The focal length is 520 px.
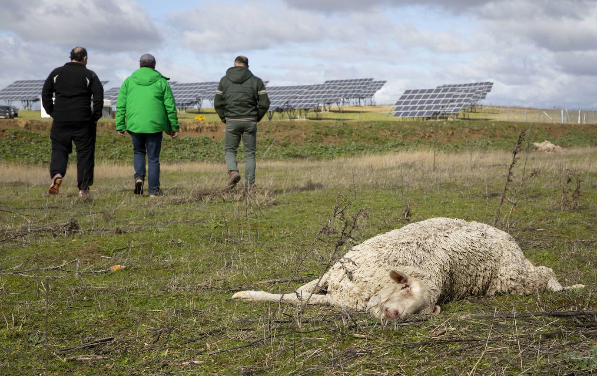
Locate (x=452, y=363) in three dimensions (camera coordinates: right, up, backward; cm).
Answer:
(76, -86, -256)

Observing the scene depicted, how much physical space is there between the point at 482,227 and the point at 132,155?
19.0m

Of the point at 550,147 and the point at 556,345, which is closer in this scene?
the point at 556,345

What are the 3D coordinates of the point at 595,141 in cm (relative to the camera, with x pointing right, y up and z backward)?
(1779, 277, -3130)

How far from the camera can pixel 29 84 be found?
168 ft

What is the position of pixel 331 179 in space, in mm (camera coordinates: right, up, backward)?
(707, 171, -11125)

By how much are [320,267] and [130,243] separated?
208cm

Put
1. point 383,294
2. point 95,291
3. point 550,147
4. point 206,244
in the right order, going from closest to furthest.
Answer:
point 383,294
point 95,291
point 206,244
point 550,147

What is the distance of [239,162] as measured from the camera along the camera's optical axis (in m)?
19.9

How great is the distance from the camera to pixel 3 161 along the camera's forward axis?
689 inches

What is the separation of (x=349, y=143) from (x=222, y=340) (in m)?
22.9

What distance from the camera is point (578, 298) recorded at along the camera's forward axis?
140 inches

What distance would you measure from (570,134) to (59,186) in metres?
31.2

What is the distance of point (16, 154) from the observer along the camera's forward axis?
62.6 feet

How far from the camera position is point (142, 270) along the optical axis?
15.3 ft

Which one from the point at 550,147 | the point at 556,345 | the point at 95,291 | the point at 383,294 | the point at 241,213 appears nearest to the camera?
the point at 556,345

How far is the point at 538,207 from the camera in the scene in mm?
7488

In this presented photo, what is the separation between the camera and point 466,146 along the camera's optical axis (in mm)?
26328

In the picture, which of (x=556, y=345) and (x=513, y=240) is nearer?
(x=556, y=345)

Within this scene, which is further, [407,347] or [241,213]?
[241,213]

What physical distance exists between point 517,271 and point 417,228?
80cm

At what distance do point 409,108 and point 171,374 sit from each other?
4393cm

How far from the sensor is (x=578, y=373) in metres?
2.40
